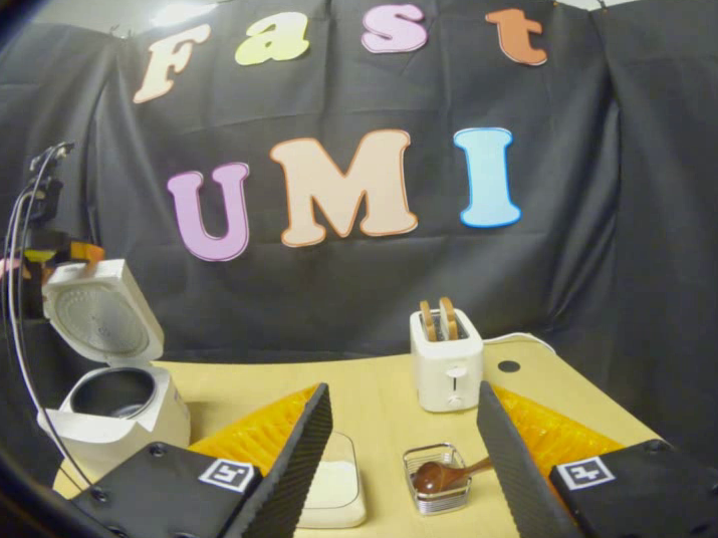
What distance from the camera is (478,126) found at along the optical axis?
0.77 meters

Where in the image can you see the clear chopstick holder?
[438, 500]

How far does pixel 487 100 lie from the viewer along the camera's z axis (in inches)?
29.90

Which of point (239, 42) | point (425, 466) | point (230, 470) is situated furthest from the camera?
point (239, 42)

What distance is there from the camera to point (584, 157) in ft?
2.40

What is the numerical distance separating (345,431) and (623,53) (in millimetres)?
1502

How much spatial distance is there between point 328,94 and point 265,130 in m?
0.21

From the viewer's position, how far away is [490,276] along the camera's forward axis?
81.4cm

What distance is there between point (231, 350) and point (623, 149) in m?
1.44

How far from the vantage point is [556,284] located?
79.8 cm

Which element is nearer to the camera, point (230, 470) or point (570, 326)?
point (230, 470)

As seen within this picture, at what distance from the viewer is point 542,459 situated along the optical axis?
0.07m

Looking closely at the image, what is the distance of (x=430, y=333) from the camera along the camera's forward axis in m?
0.60

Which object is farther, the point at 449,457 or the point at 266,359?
the point at 266,359

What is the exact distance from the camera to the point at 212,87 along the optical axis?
70.7cm

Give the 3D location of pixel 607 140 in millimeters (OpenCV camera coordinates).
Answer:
(771, -471, 720)

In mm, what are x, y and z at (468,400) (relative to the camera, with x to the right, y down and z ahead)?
(200, 291, 546)

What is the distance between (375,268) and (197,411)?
0.61 m
